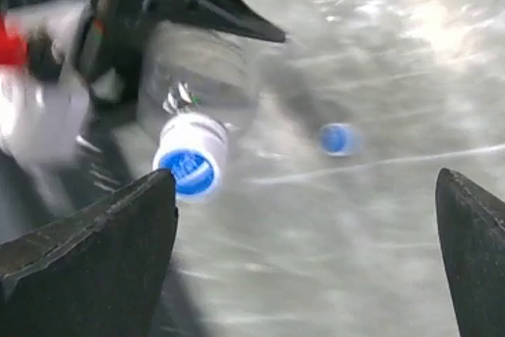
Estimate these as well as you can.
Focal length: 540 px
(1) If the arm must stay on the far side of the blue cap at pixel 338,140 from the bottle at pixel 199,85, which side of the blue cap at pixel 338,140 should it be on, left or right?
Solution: right
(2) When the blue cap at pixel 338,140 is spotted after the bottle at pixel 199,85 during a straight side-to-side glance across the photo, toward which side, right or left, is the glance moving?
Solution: right
